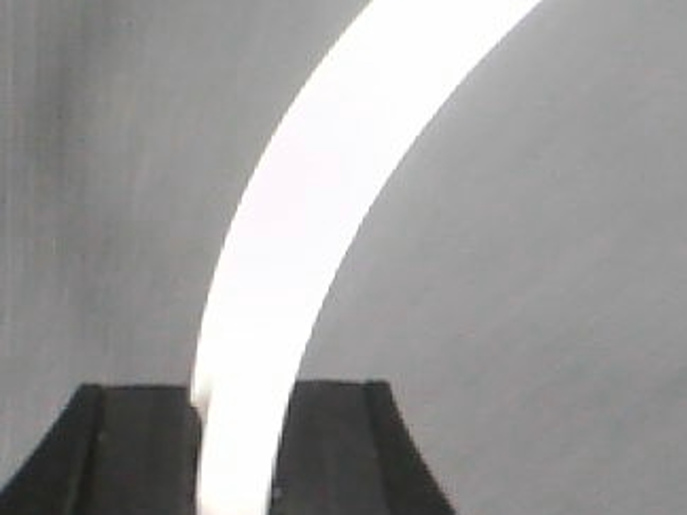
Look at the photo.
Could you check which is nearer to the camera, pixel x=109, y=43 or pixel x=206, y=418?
Pixel x=206, y=418
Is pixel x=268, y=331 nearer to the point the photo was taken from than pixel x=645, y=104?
Yes
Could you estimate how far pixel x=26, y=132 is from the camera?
22.3 cm
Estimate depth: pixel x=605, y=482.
25.1 cm
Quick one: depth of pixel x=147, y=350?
23.1 cm
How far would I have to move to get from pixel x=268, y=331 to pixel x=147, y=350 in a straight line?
12.9 cm
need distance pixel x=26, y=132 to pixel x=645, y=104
14.1 cm
